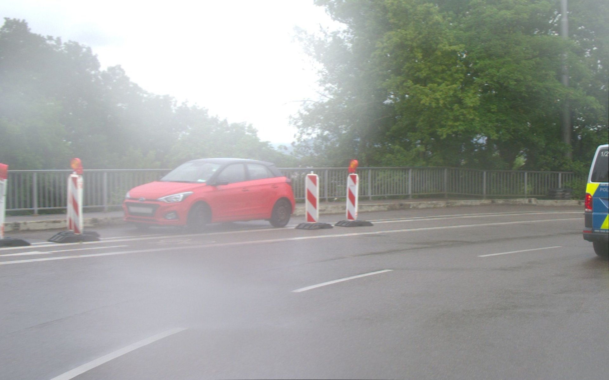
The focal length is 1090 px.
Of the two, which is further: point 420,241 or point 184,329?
point 420,241

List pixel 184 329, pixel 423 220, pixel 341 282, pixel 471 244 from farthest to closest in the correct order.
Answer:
pixel 423 220, pixel 471 244, pixel 341 282, pixel 184 329

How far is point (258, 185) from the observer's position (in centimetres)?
2276

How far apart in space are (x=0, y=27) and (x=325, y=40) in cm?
3686

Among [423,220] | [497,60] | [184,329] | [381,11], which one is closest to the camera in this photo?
[184,329]

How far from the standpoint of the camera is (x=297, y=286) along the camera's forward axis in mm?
13363

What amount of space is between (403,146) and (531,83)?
6.68 metres

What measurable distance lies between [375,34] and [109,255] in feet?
79.2

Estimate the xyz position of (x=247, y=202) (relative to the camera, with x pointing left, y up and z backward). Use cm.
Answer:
(113, -33, -2234)

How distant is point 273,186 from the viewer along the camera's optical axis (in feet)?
75.8

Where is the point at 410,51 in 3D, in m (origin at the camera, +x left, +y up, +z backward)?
(-3.93, 4.88, -39.47)

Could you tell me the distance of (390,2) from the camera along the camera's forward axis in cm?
3912

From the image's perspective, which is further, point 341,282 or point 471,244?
point 471,244

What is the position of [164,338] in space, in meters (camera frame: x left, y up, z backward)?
(1.19, -1.30, -9.38)

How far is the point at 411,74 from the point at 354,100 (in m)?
5.38

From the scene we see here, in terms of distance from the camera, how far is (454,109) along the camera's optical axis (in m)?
35.3

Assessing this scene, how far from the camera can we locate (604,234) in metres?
17.1

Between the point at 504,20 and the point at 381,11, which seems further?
the point at 381,11

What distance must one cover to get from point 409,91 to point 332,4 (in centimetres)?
1089

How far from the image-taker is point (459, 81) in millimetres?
34949

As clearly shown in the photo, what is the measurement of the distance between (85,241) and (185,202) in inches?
105

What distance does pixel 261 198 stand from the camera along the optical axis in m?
22.7

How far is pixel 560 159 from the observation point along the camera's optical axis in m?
38.6
